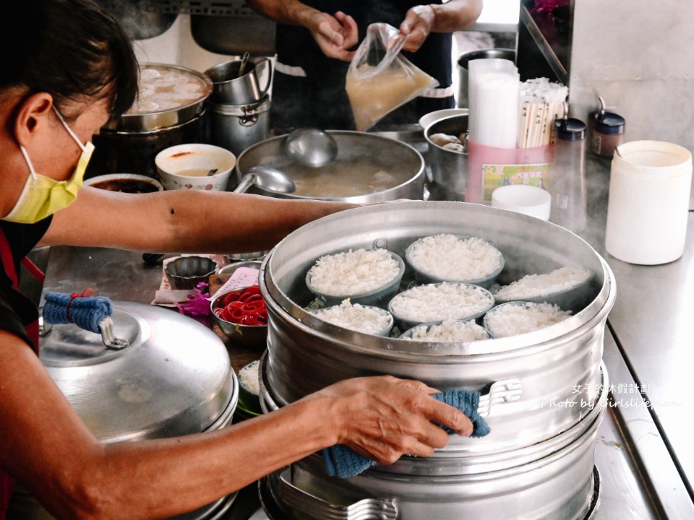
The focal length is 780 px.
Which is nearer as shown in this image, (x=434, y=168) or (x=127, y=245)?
(x=127, y=245)

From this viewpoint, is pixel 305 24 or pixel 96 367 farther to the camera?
pixel 305 24

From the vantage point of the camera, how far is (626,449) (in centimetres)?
189

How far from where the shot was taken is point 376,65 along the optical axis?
3156 mm

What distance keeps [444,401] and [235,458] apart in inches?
14.7

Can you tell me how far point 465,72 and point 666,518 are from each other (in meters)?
2.48

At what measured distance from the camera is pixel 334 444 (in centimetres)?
139

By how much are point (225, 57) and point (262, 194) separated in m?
3.81

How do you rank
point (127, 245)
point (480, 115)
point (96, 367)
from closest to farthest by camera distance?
point (96, 367), point (127, 245), point (480, 115)

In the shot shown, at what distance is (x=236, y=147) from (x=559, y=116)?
1486mm

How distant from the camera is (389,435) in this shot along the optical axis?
53.1 inches

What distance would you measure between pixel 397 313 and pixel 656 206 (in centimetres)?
121

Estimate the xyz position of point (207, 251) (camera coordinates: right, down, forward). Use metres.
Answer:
(-0.40, -0.02, 2.22)

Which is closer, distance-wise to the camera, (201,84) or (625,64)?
(625,64)

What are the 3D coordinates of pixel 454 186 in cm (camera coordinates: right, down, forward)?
(40, -27, 289)

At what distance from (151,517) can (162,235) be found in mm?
986

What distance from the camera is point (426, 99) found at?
4018 millimetres

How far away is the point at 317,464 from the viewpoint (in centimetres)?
149

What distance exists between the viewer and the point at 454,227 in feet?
6.25

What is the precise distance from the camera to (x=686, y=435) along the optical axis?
188cm

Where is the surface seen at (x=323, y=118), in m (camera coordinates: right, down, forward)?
(-0.12, -0.74, 4.08)

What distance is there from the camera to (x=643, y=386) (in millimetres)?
2050

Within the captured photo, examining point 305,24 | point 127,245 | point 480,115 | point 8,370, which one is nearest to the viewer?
point 8,370
